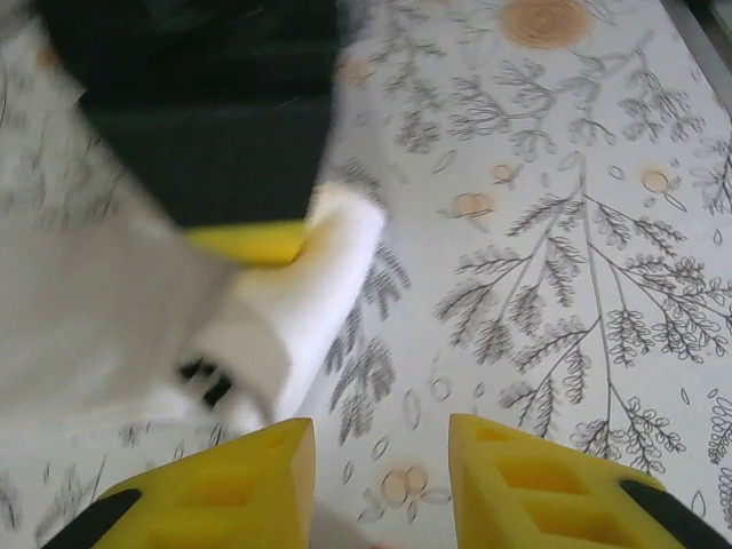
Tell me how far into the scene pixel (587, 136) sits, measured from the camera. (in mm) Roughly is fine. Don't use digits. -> One hundred seventy-four millimetres.
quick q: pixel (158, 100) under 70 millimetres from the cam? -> No.
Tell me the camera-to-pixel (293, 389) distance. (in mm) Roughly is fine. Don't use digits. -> One hundred twenty-five millimetres.
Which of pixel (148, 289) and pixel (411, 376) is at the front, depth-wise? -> Pixel (411, 376).
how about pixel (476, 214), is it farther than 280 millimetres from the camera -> No.
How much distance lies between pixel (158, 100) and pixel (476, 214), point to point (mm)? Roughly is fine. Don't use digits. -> One hundred eleven millimetres.
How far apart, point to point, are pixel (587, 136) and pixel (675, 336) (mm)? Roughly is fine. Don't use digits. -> Eighty-three millimetres.
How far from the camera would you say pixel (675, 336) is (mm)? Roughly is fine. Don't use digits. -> One hundred forty millimetres.
